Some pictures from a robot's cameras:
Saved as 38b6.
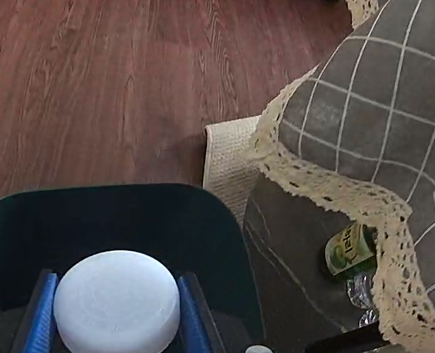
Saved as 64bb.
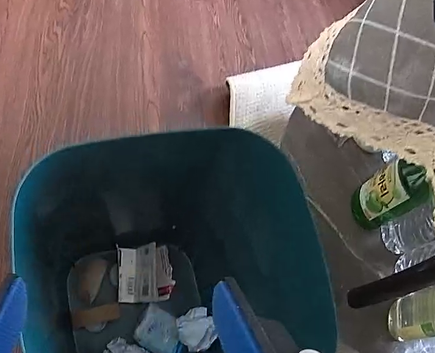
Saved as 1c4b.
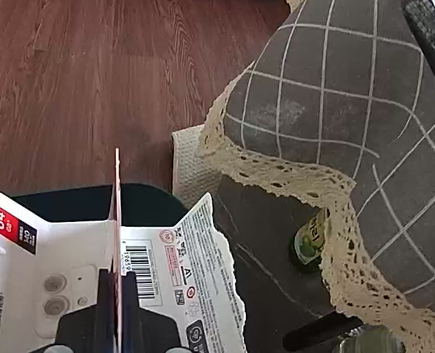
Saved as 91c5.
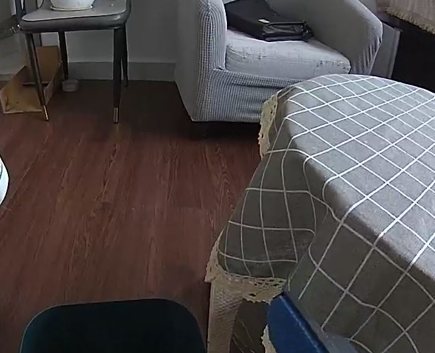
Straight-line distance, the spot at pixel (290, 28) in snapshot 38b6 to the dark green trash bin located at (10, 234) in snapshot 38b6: 973 millimetres.
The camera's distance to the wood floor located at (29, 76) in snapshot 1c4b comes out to 708 millimetres.
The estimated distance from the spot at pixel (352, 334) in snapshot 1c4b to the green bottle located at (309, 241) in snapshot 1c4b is 148 millimetres.
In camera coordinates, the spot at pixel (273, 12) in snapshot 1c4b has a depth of 1175 millimetres.
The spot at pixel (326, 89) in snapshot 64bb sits 299 millimetres from the camera.
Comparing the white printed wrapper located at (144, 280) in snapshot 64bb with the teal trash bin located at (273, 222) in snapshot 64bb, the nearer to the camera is the teal trash bin.
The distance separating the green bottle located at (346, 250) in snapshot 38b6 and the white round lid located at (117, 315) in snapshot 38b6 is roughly 394 millimetres.
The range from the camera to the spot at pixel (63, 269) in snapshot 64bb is 434 millimetres.
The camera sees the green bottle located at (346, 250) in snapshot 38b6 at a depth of 441 millimetres.
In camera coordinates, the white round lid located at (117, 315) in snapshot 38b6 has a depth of 99 millimetres.
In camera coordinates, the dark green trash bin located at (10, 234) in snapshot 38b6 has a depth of 285 millimetres.
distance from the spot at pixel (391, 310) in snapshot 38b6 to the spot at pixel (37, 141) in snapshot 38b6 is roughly 587 millimetres
